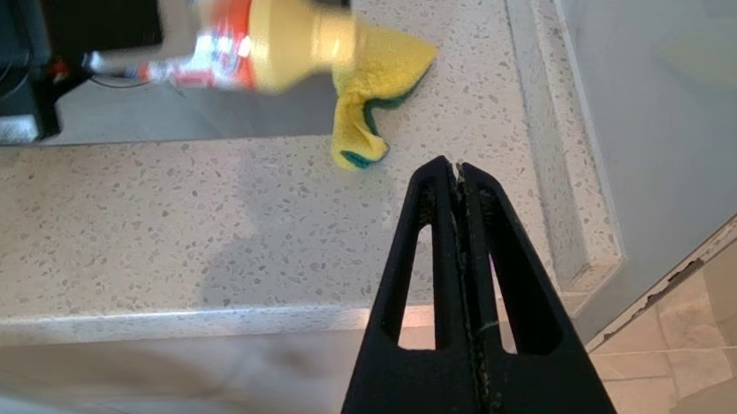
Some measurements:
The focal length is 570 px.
pixel [452, 51] or the worktop located at [97, 237] nearer camera:
worktop located at [97, 237]
pixel [191, 270] camera distance (inches):
12
pixel [371, 53]/pixel [630, 287] farther from lens:
pixel [371, 53]
